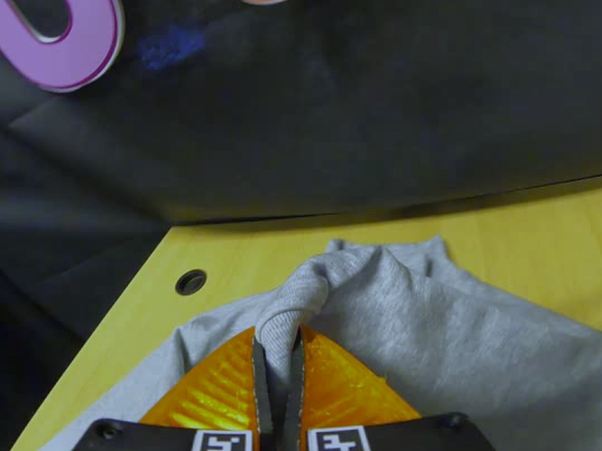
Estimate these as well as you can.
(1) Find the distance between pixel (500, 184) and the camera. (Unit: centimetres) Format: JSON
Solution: {"result_cm": 37.7}
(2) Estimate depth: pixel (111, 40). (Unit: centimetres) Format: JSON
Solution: {"result_cm": 29.9}
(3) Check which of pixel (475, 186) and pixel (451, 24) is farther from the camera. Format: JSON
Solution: {"result": "pixel (475, 186)"}
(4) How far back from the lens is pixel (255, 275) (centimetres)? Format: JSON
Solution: {"result_cm": 48.8}
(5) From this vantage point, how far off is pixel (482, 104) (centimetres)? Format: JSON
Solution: {"result_cm": 31.2}
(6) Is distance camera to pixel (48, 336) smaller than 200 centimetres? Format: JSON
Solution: {"result": true}
